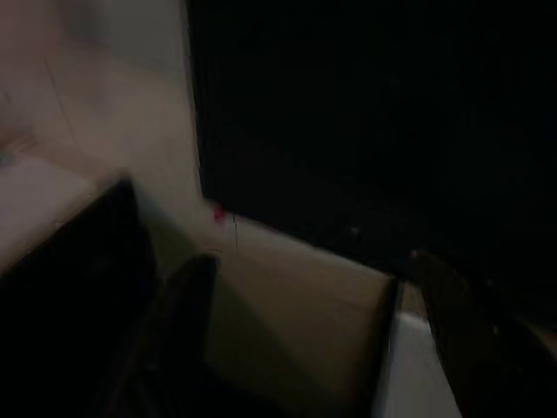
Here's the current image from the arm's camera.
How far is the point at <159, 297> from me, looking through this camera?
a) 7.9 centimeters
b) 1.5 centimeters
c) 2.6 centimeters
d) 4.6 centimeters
a

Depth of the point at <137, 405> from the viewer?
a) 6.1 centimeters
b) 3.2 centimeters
a

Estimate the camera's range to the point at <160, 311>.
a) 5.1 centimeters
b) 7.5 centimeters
b

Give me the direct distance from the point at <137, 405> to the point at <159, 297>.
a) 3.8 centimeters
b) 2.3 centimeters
b

